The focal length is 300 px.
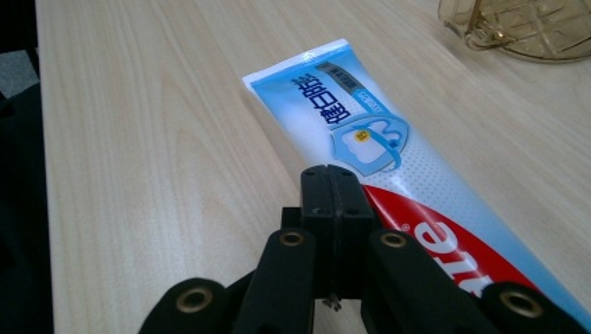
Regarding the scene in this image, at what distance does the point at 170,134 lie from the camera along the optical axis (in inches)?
6.07

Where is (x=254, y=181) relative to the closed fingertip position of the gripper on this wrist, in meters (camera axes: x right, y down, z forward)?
(-0.027, -0.002, 0.024)

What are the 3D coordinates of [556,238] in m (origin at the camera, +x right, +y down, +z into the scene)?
(0.098, 0.026, 0.112)

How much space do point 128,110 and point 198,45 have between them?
58 millimetres

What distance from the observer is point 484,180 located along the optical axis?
0.412 ft

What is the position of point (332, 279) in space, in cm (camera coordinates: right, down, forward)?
(1.0, 2.9, 7.9)

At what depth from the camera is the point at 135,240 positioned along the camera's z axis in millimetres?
129

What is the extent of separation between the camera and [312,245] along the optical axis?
0.069 metres

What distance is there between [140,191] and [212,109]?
0.054 meters

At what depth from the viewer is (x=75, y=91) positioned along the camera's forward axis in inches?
6.97

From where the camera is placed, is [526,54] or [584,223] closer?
[584,223]

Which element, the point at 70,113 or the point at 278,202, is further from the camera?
the point at 70,113

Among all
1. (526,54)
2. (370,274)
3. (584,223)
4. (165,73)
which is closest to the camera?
(370,274)

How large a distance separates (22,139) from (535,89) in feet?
1.164

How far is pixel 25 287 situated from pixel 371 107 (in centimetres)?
22.4

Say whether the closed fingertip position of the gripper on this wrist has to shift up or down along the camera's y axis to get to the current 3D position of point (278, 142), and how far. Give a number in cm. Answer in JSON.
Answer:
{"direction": "up", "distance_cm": 2.0}

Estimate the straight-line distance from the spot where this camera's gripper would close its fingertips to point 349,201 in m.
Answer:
0.031

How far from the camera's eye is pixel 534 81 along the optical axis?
147 mm

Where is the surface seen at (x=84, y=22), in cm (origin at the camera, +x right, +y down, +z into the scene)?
(-14.7, -10.2, 21.0)

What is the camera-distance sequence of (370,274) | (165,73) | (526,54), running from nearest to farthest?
(370,274)
(526,54)
(165,73)

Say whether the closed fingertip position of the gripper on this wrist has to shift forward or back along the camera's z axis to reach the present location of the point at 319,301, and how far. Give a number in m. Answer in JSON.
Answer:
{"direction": "back", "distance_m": 0.021}

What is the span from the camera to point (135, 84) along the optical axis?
0.175 metres

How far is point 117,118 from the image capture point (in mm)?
163

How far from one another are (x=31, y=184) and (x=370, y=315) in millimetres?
263

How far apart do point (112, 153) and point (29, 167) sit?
0.138 metres

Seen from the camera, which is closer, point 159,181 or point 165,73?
point 159,181

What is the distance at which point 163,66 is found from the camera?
180mm
